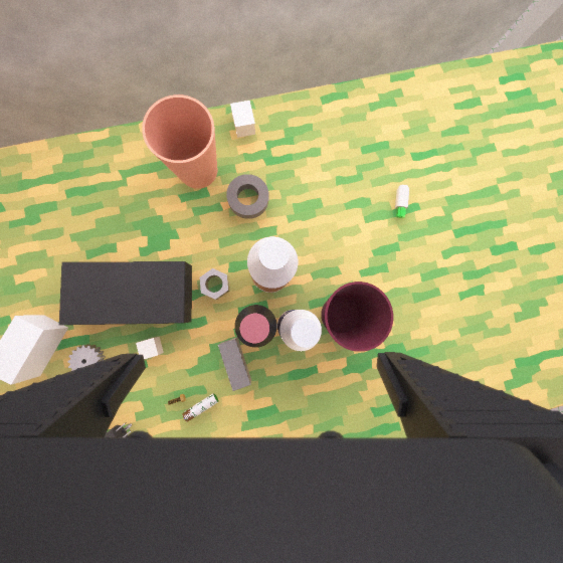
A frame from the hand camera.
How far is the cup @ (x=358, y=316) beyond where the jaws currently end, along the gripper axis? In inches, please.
13.5 inches
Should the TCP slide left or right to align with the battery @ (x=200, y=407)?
left
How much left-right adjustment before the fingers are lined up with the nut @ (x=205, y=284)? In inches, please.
4.2 inches to the left
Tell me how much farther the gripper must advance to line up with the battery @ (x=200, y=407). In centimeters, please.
26.4 centimeters
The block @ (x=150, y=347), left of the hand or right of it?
left
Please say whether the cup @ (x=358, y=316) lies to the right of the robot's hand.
yes
